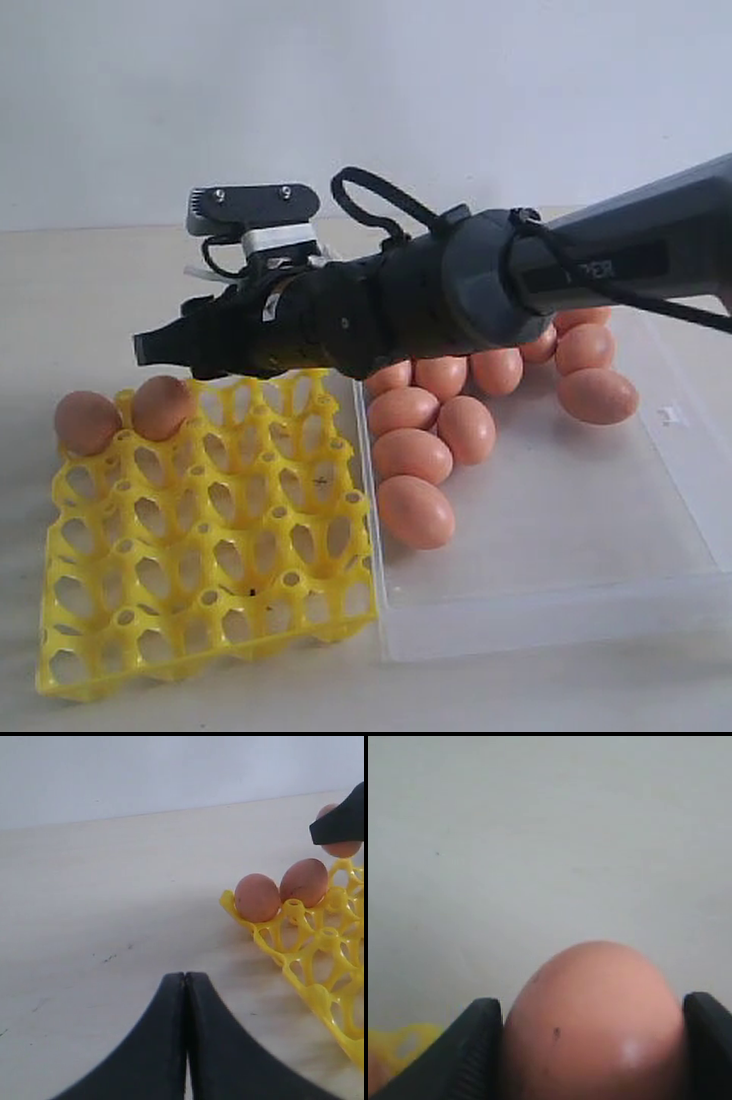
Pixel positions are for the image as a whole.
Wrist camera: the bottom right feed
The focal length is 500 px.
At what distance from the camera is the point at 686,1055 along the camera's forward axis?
10.4 cm

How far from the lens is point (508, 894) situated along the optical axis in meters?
0.257

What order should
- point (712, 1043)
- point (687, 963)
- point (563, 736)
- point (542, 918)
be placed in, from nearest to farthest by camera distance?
1. point (712, 1043)
2. point (687, 963)
3. point (542, 918)
4. point (563, 736)

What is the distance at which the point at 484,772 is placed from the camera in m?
0.314

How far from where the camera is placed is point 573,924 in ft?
0.772

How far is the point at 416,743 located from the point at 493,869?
0.459 ft

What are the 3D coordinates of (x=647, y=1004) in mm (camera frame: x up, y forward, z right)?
(-17, 101, 20)

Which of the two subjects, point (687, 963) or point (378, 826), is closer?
point (687, 963)

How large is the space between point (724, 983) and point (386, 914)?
0.580 feet

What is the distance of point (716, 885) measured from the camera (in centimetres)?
22.2

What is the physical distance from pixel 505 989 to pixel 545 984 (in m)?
0.124

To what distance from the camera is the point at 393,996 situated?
0.246 meters

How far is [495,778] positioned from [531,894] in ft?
0.312

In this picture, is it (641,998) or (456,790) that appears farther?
(456,790)

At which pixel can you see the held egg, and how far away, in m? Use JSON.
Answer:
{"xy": [592, 1024], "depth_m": 0.097}

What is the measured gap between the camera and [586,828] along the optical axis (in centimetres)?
26.4

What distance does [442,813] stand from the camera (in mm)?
305

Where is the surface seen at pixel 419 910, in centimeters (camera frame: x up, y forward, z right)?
(0.4, 27.0, -6.9)
